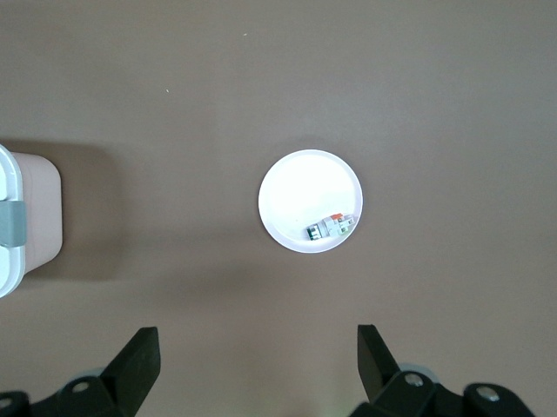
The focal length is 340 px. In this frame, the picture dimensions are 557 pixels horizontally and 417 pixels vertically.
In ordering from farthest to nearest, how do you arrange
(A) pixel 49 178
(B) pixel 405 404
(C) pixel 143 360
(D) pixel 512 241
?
1. (D) pixel 512 241
2. (A) pixel 49 178
3. (C) pixel 143 360
4. (B) pixel 405 404

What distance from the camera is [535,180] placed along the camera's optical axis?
2.005 ft

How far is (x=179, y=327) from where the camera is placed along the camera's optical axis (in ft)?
2.12

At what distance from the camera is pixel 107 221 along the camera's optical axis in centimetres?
62.4

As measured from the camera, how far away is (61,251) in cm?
62.9

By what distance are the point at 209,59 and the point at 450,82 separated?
42.8 centimetres

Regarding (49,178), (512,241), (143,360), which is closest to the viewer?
(143,360)

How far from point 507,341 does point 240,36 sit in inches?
29.95

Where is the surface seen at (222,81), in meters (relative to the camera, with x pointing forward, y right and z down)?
(0.594, -0.103, -0.228)

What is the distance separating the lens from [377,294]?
0.64 m

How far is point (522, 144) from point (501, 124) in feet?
0.18

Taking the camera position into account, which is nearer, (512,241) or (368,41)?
(368,41)

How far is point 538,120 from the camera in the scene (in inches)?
23.57

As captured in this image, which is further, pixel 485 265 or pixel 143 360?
pixel 485 265

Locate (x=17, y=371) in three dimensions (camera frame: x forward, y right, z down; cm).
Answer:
(65.8, -51.7, 31.9)

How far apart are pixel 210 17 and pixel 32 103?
35.4 centimetres

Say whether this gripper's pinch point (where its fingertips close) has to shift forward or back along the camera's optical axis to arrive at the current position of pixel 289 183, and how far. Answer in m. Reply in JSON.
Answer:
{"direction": "forward", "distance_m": 0.445}

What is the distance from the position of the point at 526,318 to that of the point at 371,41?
1.962 feet

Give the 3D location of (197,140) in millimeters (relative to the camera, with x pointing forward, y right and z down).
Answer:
(606, -150, -126)

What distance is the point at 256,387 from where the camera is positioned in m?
0.66

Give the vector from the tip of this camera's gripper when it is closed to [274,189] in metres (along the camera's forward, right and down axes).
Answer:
(0.445, 0.000, -0.096)

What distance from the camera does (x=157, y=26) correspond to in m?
0.58

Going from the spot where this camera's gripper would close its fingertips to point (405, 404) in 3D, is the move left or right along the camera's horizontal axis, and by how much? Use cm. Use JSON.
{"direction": "right", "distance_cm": 4.6}

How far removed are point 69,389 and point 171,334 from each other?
596 mm

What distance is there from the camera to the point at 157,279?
0.64 metres

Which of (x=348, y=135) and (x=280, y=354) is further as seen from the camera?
(x=280, y=354)

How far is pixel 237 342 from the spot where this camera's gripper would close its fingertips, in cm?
53.0
